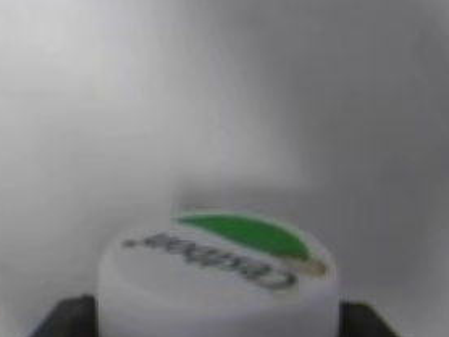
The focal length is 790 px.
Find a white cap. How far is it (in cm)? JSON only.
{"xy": [218, 302], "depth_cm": 9.5}
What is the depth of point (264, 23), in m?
0.128
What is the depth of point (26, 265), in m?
0.139
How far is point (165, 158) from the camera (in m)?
0.134
